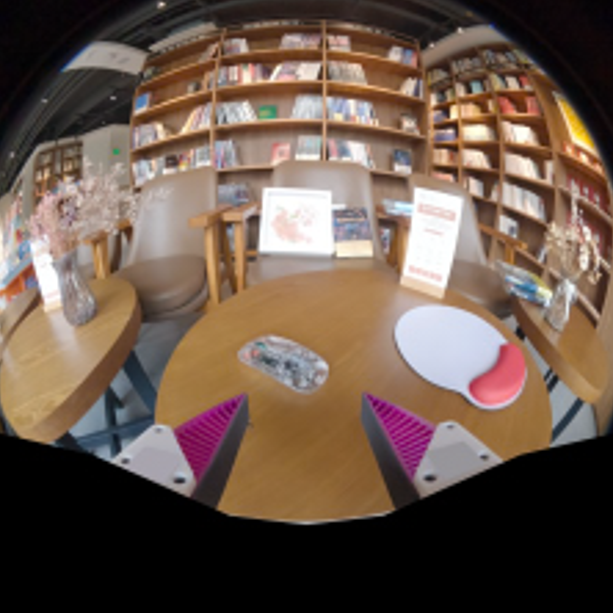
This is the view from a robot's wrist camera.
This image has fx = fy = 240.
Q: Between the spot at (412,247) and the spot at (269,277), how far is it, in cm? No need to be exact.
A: About 46 cm apart.
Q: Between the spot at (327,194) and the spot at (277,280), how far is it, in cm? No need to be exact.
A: About 62 cm apart.
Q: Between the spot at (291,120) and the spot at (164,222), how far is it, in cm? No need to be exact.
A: About 126 cm apart.
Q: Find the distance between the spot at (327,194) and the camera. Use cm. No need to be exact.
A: It's roughly 95 cm from the lens.
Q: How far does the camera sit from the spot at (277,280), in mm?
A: I'd say 518 mm.
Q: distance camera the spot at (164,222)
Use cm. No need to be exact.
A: The spot at (164,222) sits about 96 cm away.
